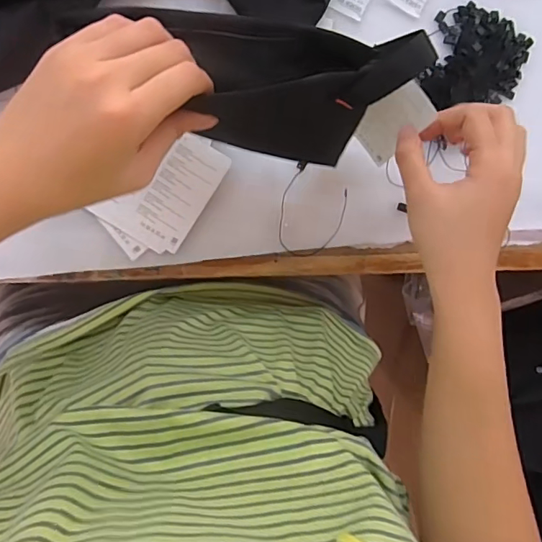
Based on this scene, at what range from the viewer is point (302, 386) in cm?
39.8

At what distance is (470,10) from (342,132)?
0.791 feet

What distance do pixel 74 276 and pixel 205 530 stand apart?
225 millimetres

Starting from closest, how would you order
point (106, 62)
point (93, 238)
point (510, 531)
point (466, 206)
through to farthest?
point (106, 62), point (466, 206), point (510, 531), point (93, 238)

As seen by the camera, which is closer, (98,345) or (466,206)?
(466,206)

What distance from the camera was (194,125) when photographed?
26.9 centimetres

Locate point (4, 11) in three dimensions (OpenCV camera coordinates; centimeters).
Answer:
(-18.7, -18.3, 31.1)

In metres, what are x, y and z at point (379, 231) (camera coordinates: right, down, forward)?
(0.095, -0.040, 0.432)

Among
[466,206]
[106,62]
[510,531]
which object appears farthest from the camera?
[510,531]

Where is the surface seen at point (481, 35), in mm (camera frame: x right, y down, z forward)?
(188, -214, 410)

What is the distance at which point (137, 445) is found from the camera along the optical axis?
1.062 feet

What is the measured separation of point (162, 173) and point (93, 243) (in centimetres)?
8.0

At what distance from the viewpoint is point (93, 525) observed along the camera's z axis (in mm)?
270

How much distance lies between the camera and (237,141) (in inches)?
11.52

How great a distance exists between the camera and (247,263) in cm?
42.4

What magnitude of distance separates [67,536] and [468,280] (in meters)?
0.259

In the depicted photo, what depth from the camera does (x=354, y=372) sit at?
0.463m

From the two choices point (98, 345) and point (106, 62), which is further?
point (98, 345)

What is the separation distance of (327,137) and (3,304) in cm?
37.8

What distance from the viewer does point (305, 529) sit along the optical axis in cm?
27.5

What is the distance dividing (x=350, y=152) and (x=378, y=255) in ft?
0.308

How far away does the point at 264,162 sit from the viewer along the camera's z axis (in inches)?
15.83

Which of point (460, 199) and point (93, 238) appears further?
point (93, 238)
